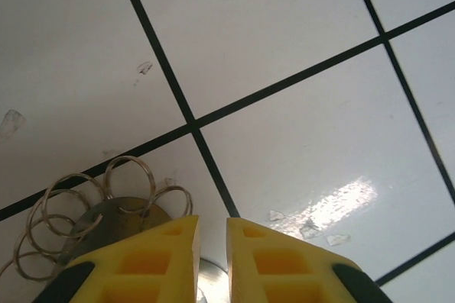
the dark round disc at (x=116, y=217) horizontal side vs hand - Left.
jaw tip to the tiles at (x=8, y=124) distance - 8.8 centimetres.
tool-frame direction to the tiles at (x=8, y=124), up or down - Up.
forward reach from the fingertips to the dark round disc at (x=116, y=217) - 2.0 centimetres.
